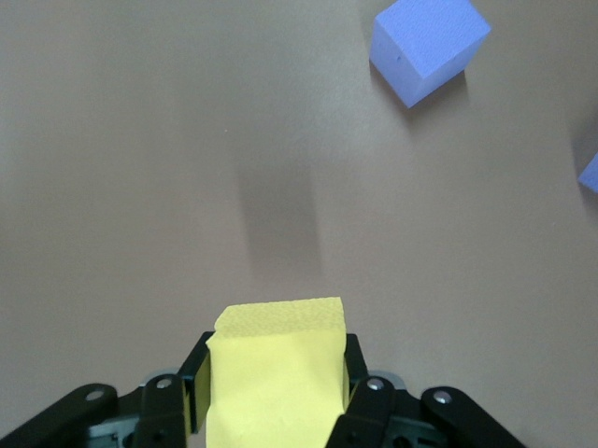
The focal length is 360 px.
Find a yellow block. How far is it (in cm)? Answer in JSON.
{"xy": [277, 352], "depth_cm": 13.4}
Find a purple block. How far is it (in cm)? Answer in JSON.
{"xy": [424, 39], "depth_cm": 26.4}
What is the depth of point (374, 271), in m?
0.322
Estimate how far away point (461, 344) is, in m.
0.312
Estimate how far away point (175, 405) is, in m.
0.101
